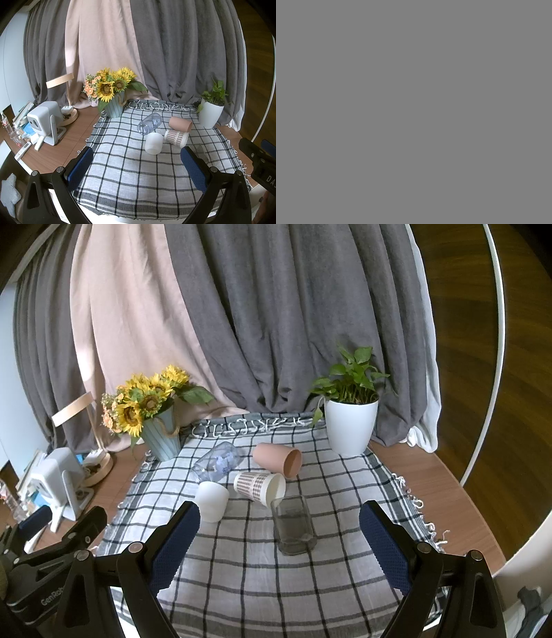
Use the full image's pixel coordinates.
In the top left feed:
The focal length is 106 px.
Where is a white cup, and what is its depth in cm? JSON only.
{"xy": [153, 143], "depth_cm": 36.1}
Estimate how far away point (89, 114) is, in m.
0.64
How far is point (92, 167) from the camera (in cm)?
32.5
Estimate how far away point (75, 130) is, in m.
0.50
